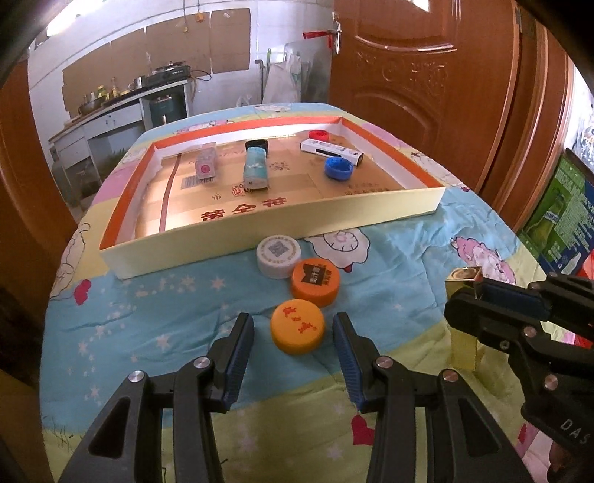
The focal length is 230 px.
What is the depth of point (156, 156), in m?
0.261
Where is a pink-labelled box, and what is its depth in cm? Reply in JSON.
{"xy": [205, 168], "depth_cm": 21.1}
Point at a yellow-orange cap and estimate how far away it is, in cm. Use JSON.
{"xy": [297, 332], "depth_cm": 11.3}
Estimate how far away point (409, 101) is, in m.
0.529
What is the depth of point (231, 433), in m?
0.084
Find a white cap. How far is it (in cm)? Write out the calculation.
Location: (280, 255)
Opposite edges: (256, 257), (301, 257)
Apparent span = 301 - 256 = 45 px
True span: about 2.9 cm
Depth = focal length * true span / apparent span = 230 * 2.9 / 45 = 14.8 cm
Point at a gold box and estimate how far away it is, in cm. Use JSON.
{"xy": [463, 343], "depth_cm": 9.6}
